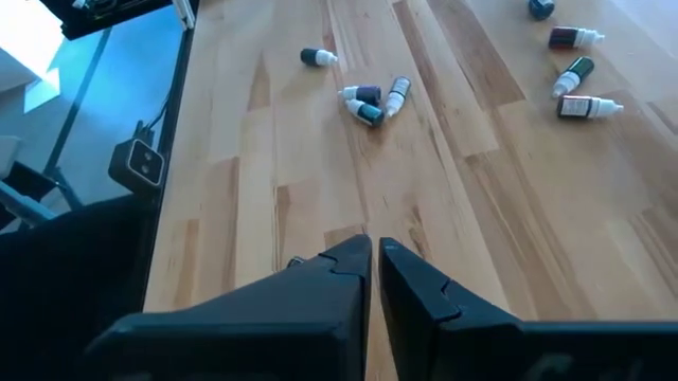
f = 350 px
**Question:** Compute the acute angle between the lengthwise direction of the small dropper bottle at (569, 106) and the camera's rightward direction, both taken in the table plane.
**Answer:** 13 deg

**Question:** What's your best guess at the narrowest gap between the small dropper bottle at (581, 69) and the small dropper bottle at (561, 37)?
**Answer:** 31 mm

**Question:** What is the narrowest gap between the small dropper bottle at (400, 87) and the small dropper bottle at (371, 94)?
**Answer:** 11 mm

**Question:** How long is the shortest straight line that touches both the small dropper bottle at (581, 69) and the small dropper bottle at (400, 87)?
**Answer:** 136 mm

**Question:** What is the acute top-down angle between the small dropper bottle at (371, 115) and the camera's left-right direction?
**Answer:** 39 deg

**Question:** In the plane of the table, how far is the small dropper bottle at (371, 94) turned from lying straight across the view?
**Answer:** 21 deg

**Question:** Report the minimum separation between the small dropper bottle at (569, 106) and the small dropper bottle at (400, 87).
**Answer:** 141 mm

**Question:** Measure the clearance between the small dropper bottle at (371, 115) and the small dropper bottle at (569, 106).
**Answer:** 160 mm

